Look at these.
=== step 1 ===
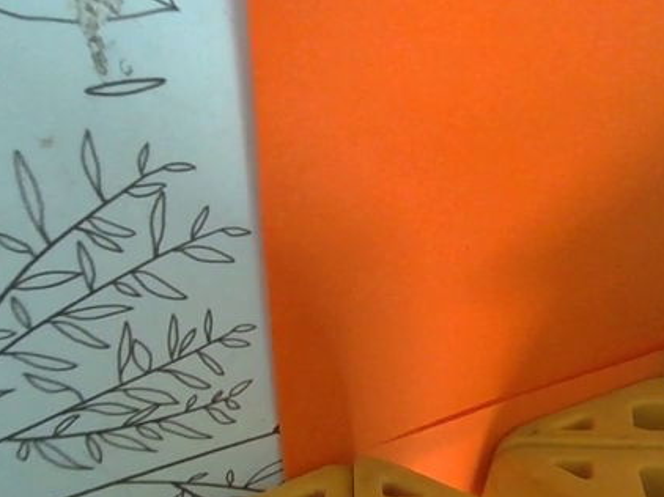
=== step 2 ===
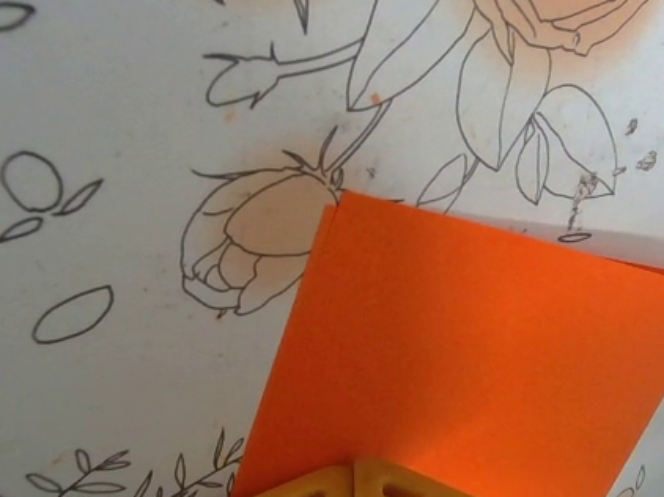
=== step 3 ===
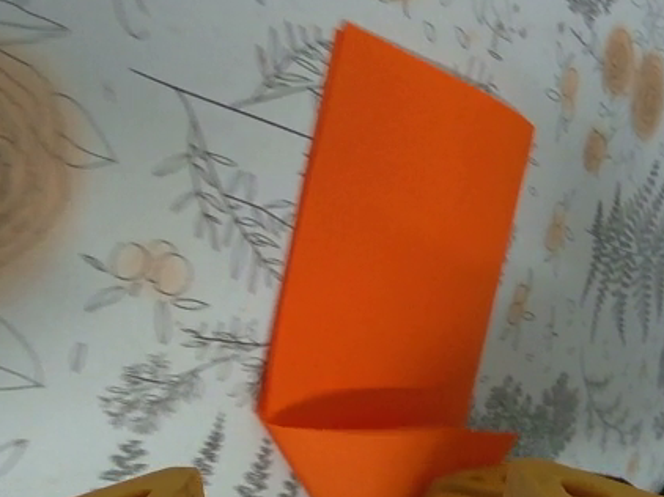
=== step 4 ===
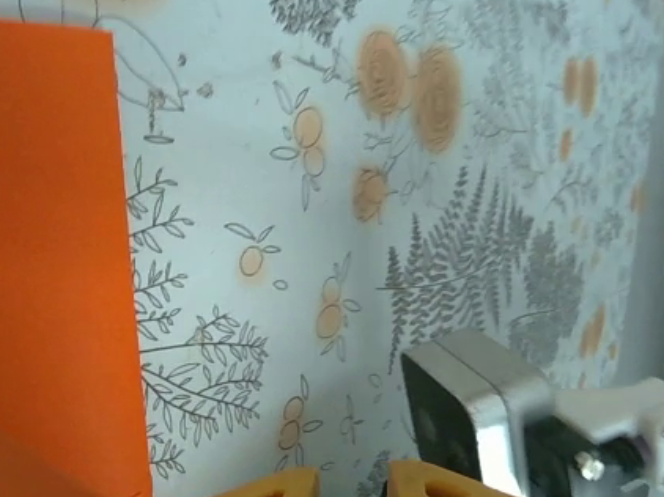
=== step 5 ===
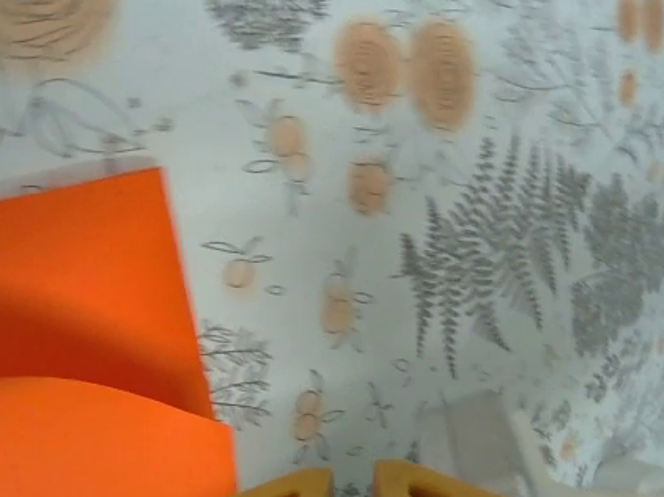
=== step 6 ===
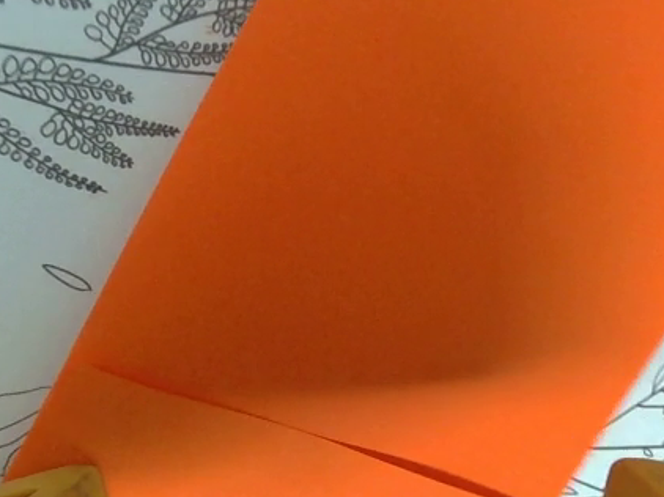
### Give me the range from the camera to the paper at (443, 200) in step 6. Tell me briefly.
The paper at (443, 200) in step 6 sits about 10.2cm away.

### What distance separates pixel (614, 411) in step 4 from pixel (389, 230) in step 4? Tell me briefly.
My estimate is 10.2cm.

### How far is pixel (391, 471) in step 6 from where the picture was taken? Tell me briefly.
10.9cm.

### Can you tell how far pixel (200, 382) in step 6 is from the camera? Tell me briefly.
About 9.8cm from the camera.

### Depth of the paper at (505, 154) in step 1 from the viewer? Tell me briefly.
Its depth is about 8.8cm.

